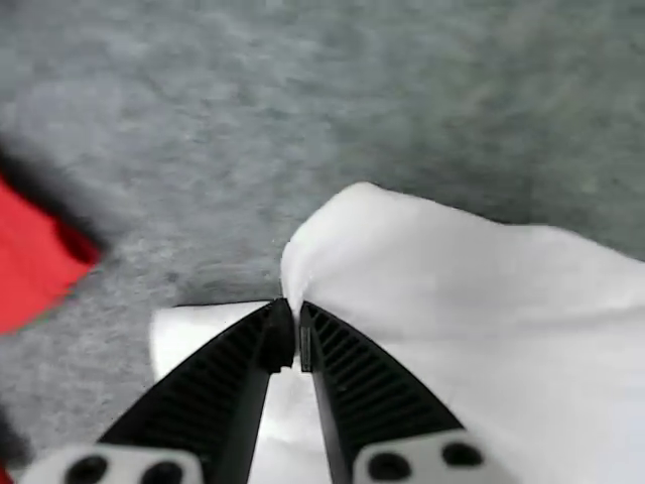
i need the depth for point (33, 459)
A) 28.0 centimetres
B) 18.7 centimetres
B
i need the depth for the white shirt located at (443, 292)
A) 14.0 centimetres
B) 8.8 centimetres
A
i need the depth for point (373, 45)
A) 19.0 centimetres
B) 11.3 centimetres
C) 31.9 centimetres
B
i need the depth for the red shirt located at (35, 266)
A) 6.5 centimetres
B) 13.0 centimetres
B
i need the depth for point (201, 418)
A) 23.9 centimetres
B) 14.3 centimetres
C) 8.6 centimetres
C
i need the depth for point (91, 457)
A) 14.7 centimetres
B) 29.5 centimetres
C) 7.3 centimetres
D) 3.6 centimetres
C
